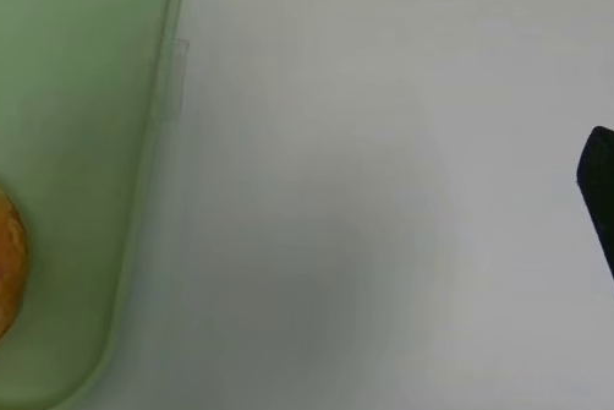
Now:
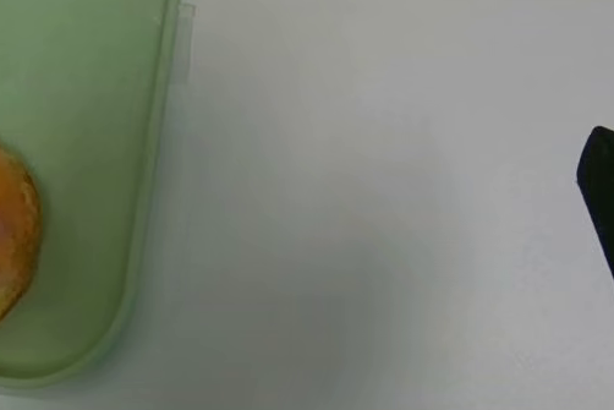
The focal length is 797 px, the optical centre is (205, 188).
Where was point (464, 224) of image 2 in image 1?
[451, 275]
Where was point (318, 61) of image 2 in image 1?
[312, 103]
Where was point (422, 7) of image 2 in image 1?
[417, 52]
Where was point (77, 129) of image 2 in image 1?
[67, 161]
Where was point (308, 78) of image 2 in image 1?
[301, 120]
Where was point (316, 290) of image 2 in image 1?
[302, 336]
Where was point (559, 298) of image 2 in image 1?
[542, 352]
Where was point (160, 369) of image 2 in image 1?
[145, 409]
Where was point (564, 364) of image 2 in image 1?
out of view
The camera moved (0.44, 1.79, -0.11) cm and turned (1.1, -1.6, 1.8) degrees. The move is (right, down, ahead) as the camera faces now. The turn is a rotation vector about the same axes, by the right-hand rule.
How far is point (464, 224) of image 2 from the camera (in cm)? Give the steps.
Same point in image 1: (451, 275)
Lens distortion: small
Corrected for the turn = (451, 275) rotated by (-1.1, 1.6, -1.8) degrees = (479, 283)
Parallax in y = 283 - 224 = 59 px
Pixels from centre = 283 - 188 = 95 px
Depth = (focal length * move down - pixels from centre * move ahead) / parallax = (797 * 1.79 - 95 * (-0.11)) / 59 = (1426.63 - (-10.45)) / 59 = 1437.08 / 59 = 24.4 cm
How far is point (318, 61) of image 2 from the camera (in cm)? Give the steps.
Same point in image 1: (312, 103)
Lens distortion: small
Corrected for the turn = (312, 103) rotated by (-1.1, 1.6, -1.8) degrees = (332, 114)
Parallax in y = 114 - 61 = 53 px
Pixels from centre = 114 - 188 = -74 px
Depth = (focal length * move down - pixels from centre * move ahead) / parallax = (797 * 1.79 - (-74) * (-0.11)) / 53 = (1426.63 - 8.14) / 53 = 1418.49 / 53 = 26.8 cm
